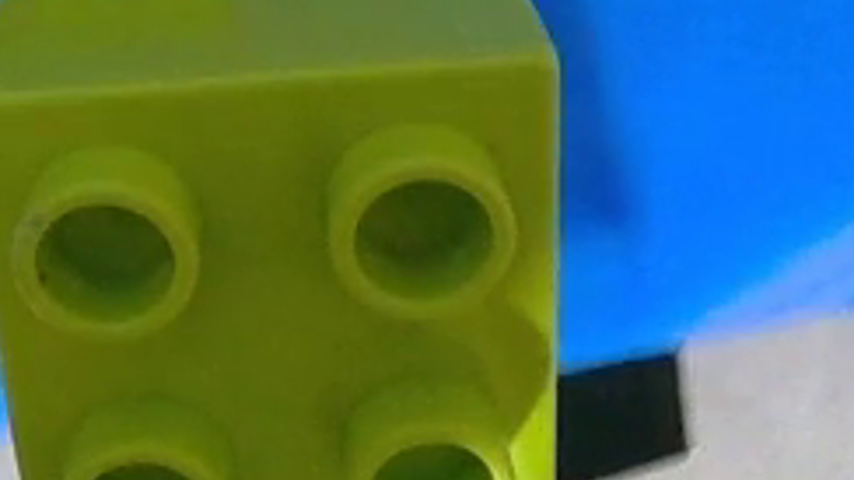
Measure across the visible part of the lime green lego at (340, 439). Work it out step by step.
Physical size ≈ 3.1 cm
Opposite edges: (17, 464), (551, 424)
Apparent size = √((551 − 17)² + (464 − 424)²) = 535 px
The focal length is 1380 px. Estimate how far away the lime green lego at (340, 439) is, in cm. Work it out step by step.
Depth = focal length × physical size ÷ apparent size = 1380 × 3.1 ÷ 535 = 8.0 cm
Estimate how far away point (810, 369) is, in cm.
24.5
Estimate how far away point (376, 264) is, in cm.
7.4
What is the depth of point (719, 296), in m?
0.152
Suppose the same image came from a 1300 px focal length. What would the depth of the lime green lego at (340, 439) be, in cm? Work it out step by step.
Depth = focal length × physical size ÷ apparent size = 1300 × 3.1 ÷ 535 = 7.5 cm
